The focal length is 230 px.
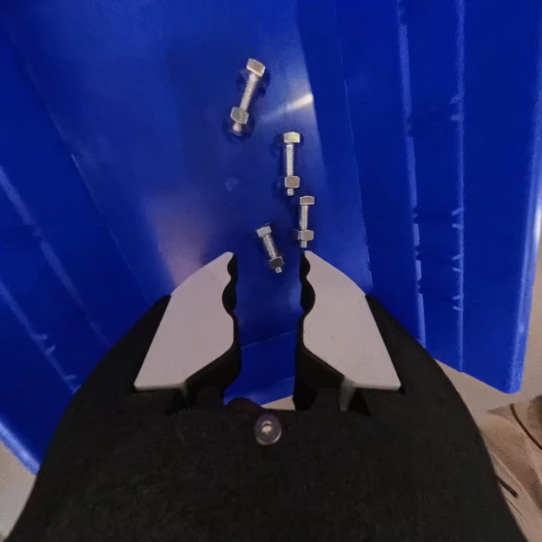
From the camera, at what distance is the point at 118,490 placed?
4.1cm

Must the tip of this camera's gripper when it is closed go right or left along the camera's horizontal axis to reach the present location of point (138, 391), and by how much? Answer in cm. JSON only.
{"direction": "left", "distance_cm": 3.4}

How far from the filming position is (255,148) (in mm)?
156

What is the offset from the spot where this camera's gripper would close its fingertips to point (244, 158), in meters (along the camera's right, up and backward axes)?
(-0.017, 0.068, -0.014)

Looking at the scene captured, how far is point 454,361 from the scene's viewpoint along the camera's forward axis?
0.140 metres

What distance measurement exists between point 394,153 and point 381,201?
0.104 ft

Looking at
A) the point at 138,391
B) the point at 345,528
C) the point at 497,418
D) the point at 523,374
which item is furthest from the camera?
the point at 497,418

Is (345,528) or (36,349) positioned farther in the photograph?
(36,349)

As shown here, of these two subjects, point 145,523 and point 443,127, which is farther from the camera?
point 443,127

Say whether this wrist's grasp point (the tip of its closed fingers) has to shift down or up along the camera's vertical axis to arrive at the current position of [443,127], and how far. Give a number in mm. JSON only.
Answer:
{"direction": "up", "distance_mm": 55}

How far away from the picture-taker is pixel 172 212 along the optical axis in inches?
6.36

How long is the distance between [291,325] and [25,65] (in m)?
0.239

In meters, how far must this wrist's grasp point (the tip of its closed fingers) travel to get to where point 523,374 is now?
0.340

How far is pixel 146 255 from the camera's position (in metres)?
0.168

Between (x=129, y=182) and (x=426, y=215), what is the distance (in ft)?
0.605

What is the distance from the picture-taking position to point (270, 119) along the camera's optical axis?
15.2 cm

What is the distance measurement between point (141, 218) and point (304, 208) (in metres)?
0.115

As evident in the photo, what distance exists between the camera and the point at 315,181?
6.58 inches

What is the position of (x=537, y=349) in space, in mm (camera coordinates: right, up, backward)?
(295, -86, -251)

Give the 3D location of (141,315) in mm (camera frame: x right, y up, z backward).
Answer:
(-97, -33, -169)

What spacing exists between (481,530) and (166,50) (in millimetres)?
221

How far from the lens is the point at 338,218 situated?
0.584 ft

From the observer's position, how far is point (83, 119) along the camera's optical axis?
139 mm

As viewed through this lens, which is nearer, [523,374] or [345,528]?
[345,528]

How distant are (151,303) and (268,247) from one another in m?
0.103

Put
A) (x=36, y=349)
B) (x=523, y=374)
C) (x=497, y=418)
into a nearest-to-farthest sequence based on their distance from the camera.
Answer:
(x=36, y=349) → (x=523, y=374) → (x=497, y=418)

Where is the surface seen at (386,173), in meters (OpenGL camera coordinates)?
(0.072, 0.061, -0.142)
